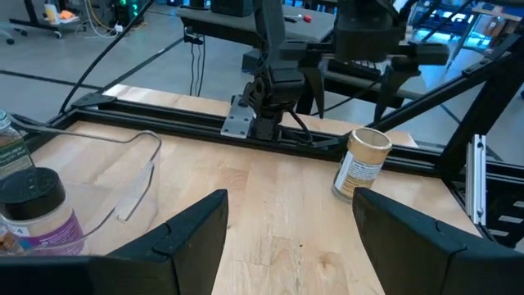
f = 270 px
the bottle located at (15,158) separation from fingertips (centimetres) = 37.8
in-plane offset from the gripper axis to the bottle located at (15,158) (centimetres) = 31.5 left; 6.3 down
